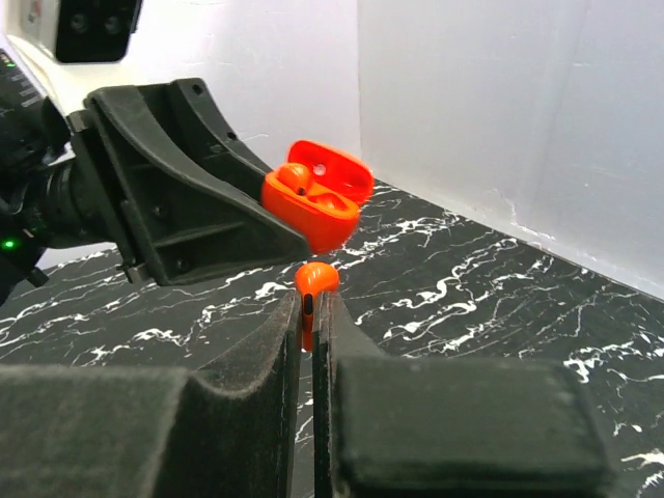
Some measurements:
Input: Under 20 in from the camera, the spot at (178, 97)?
Output: Yes
Input: Of the spot at (8, 185) and the spot at (97, 203), which lies nearer to the camera? Reply in plain English.
Output: Between the spot at (8, 185) and the spot at (97, 203), the one that comes first in depth is the spot at (97, 203).
Input: Is the spot at (541, 159) or is the spot at (6, 147) the farther one from the camera? Reply in plain English.
Output: Of the spot at (541, 159) and the spot at (6, 147), the one farther from the camera is the spot at (541, 159).
Input: How far away from the viewer does the spot at (536, 307) sit in inches? No need to be exact. Reply in plain English.
Output: Along the camera's viewing axis, the spot at (536, 307) is 18 in out.
Input: What's the depth to the spot at (470, 50) in inches? No need to be exact. Reply in plain English.
Output: The scene depth at the spot at (470, 50) is 24 in.
Input: Any idea how far the spot at (536, 307) is from the spot at (541, 159) in inches? No need to be exact. Reply in plain English.
Output: The estimated distance from the spot at (541, 159) to the spot at (536, 307) is 9 in.
Input: The spot at (97, 203) is how far from the spot at (470, 50) in inches? No need to be exact. Reply in plain English.
Output: The distance separating the spot at (470, 50) and the spot at (97, 203) is roughly 23 in.
